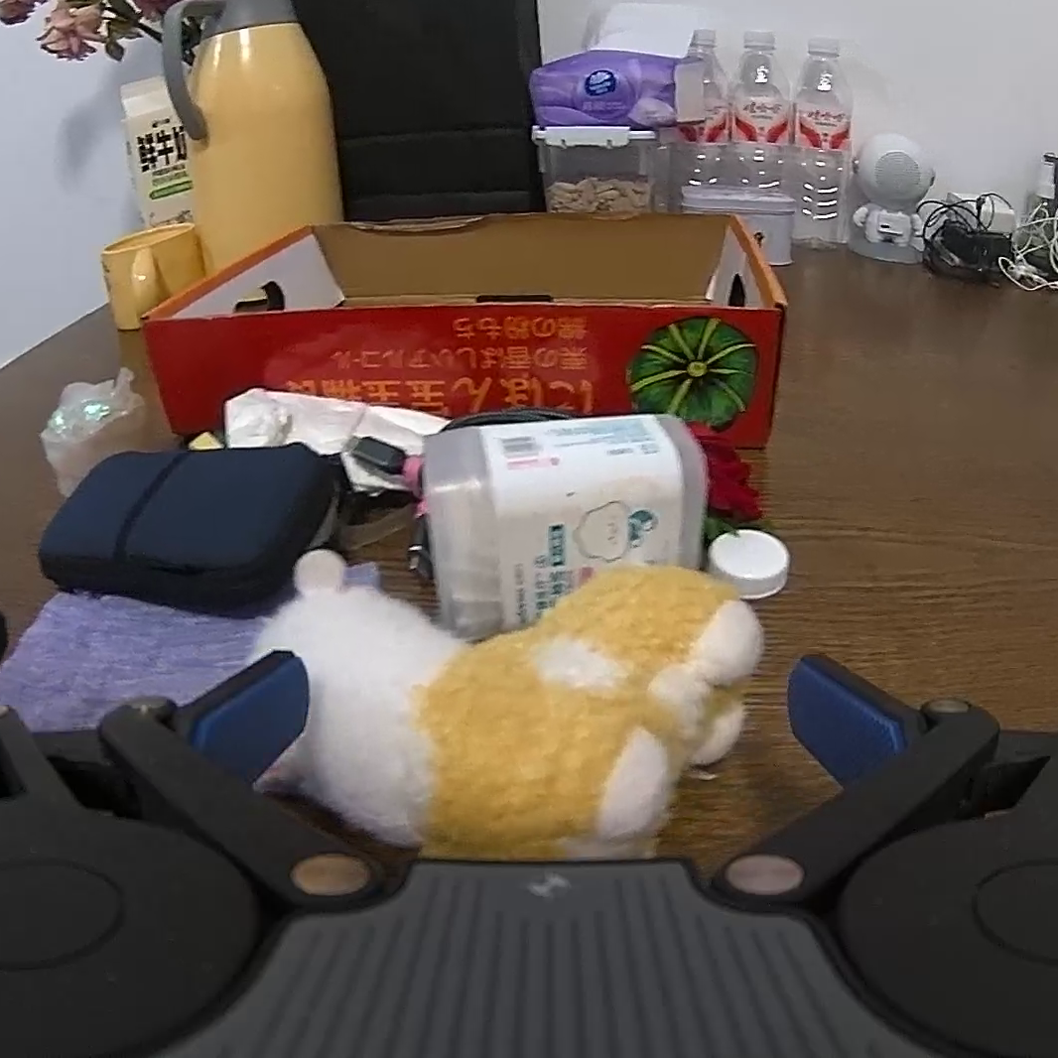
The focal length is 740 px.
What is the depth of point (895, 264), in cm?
66.0
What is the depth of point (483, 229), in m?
0.527
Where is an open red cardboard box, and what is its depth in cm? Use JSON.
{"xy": [470, 364], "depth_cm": 33.8}
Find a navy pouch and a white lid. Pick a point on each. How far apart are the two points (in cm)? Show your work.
Navy pouch: pixel (193, 513), depth ≈ 24.4 cm
White lid: pixel (748, 563), depth ≈ 25.6 cm
Gap across the image ≈ 20.0 cm
Depth gap = 25.6 - 24.4 = 1.2 cm
Distance = sqrt(gap across the image^2 + depth gap^2) = sqrt(20.0^2 + 1.2^2) = 20.0 cm
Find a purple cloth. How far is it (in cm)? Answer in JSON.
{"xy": [113, 647], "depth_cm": 23.0}
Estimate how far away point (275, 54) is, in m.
0.525
